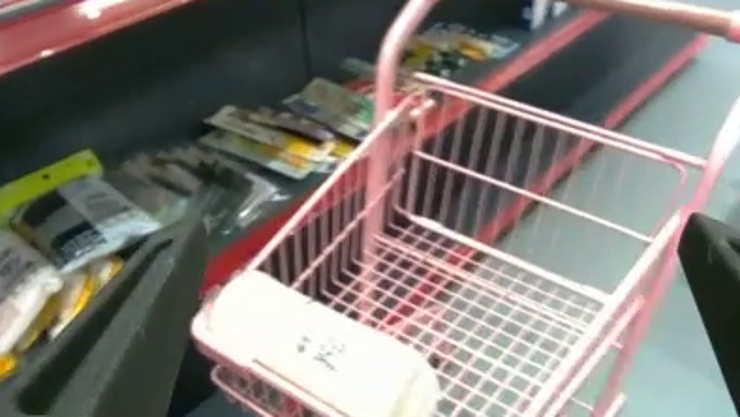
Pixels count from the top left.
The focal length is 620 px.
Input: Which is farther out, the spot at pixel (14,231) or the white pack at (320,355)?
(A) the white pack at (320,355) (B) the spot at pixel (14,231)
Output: B
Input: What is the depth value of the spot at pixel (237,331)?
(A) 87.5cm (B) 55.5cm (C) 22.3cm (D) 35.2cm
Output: B
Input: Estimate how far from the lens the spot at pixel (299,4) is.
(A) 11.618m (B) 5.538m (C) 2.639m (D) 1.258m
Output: D
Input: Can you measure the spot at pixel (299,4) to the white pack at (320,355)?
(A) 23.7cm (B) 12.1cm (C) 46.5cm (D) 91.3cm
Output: D
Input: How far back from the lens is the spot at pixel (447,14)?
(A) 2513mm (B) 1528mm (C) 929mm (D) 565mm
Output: B
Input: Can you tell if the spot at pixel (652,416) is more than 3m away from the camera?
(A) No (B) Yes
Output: A
